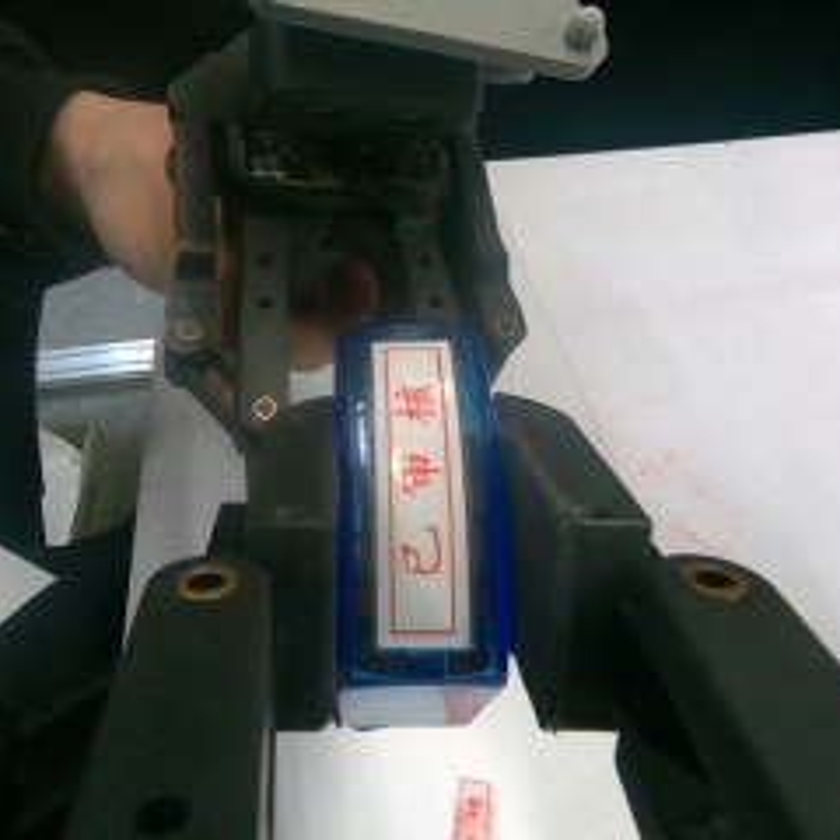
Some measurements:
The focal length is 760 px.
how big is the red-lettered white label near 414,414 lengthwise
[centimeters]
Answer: It measures roughly 3.6 centimeters.
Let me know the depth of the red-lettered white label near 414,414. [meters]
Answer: Around 0.091 meters.
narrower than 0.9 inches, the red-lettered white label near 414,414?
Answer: yes
